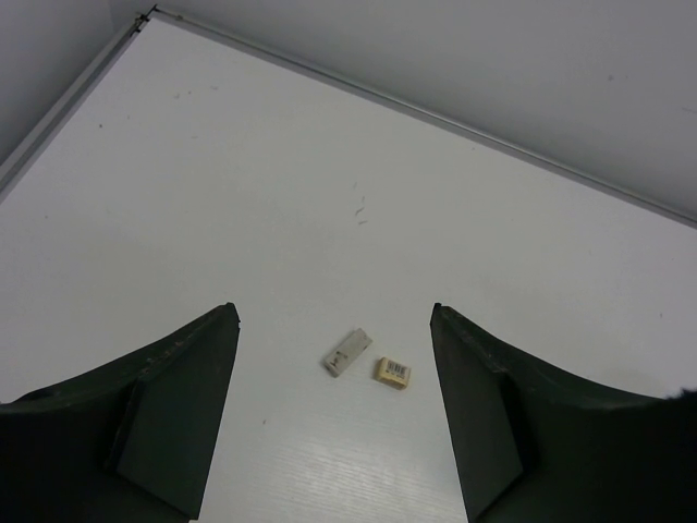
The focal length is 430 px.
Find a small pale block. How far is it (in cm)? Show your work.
Position in the image: (352, 348)
Edge pixels: (329, 370), (365, 334)
Apparent size = √((365 − 329)² + (370 − 334)²) = 51 px
Real size ≈ 5.4 cm
Depth = focal length × real size ÷ apparent size = 430 × 5.4 ÷ 51 = 45.5 cm
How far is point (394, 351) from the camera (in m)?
0.458
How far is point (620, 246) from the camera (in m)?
0.654
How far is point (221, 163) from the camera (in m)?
0.510
